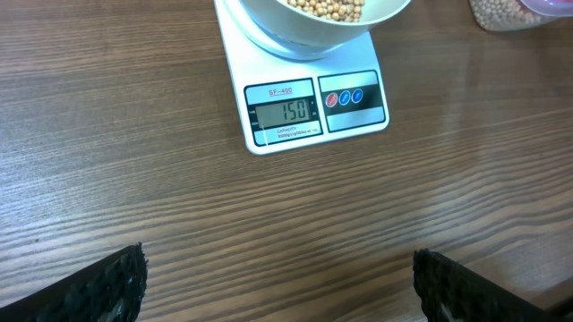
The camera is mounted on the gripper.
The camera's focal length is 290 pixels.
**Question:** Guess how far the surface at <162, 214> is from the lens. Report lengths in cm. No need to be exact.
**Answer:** 24cm

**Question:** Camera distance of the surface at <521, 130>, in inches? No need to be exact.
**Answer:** 15in

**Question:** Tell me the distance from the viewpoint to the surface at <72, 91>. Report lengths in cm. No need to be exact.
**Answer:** 24cm

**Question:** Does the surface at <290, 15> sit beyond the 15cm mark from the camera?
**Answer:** Yes

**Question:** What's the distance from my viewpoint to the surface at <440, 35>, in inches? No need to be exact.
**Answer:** 14in

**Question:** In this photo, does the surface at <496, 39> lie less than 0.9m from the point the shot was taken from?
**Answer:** Yes

